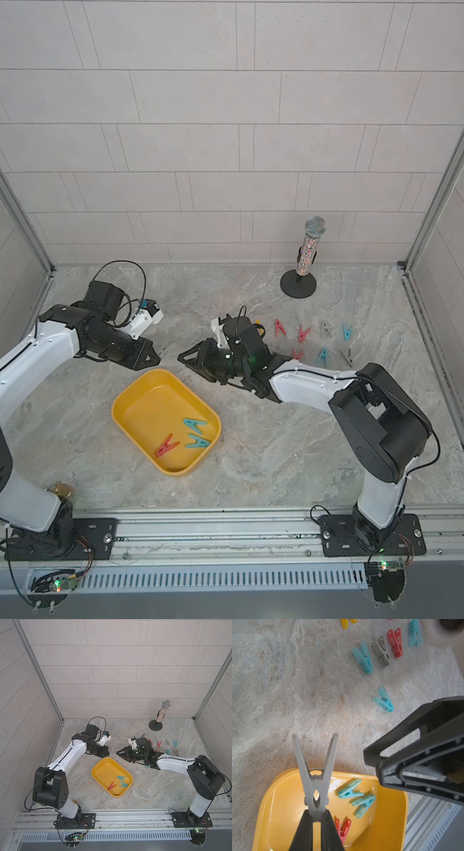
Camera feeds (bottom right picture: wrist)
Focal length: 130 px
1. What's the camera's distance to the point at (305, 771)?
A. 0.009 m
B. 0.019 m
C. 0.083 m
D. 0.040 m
C. 0.083 m
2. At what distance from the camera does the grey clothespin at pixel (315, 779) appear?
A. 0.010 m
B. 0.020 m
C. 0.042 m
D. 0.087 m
D. 0.087 m
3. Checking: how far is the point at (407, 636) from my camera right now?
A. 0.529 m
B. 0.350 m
B. 0.350 m
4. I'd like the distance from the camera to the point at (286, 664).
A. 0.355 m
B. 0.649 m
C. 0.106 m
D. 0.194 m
D. 0.194 m
